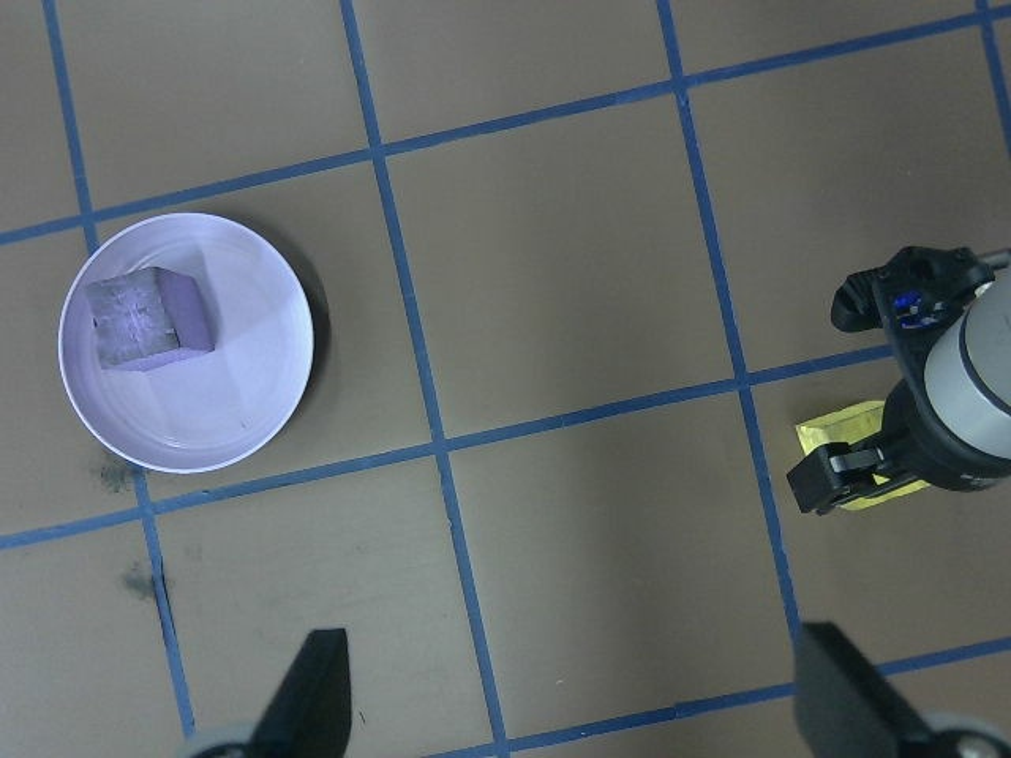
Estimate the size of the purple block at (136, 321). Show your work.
Physical size ≈ 7.6 cm
Endpoints: (97, 331), (202, 305)
Size in pixels = √((202 - 97)² + (331 - 305)²) = 108 px
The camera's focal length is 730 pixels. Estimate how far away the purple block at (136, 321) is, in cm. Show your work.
Depth = focal length × physical size / size in pixels = 730 × 7.6 / 108 = 51.4 cm
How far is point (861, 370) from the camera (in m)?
0.563
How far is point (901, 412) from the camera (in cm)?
38.8
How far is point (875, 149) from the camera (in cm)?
56.7
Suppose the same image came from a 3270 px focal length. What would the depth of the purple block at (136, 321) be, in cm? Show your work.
Depth = focal length × physical size / size in pixels = 3270 × 7.6 / 108 = 230.1 cm
